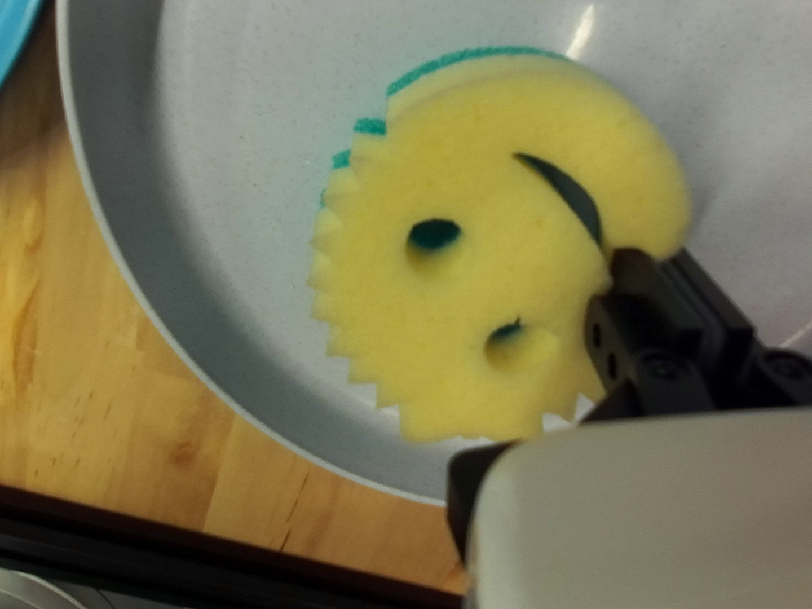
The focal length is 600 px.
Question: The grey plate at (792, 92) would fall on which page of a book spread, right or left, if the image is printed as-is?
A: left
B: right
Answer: B: right

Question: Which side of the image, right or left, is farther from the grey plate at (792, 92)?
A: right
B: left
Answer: B: left

